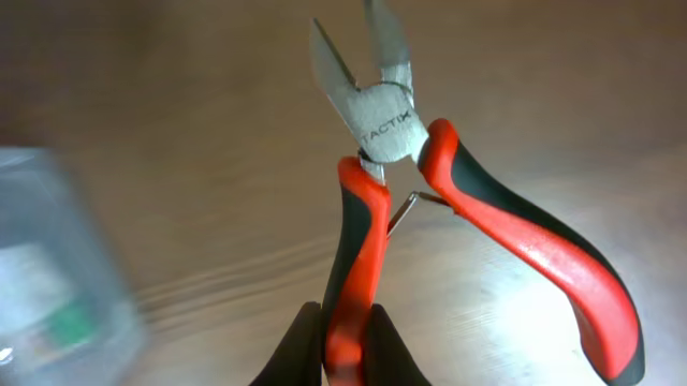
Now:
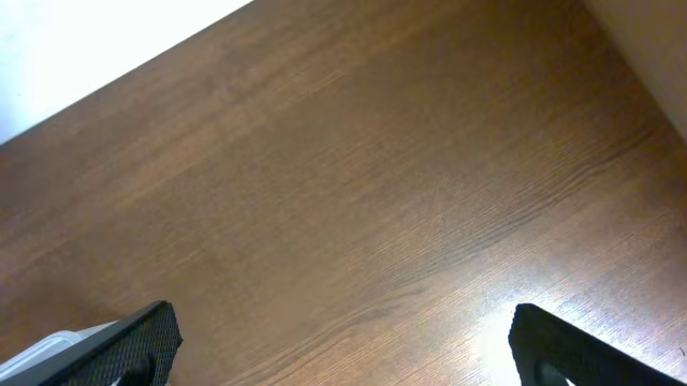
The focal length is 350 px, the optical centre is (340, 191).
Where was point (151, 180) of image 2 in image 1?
out of view
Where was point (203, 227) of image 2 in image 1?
[189, 22]
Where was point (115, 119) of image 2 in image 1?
out of view
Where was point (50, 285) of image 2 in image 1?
out of view
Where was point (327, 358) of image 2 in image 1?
hidden
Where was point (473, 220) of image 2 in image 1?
[650, 107]
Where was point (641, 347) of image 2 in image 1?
out of view
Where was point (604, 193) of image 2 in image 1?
out of view
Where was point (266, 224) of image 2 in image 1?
[301, 39]
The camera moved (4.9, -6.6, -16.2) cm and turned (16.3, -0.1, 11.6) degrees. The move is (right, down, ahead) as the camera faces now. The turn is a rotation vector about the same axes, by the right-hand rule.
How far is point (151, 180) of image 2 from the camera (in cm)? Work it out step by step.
Same point in image 1: out of view, so can't triangulate
Estimated depth ≈ 42.2 cm
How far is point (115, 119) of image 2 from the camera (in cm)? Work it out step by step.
Same point in image 1: out of view, so can't triangulate
Estimated depth ≈ 43.1 cm
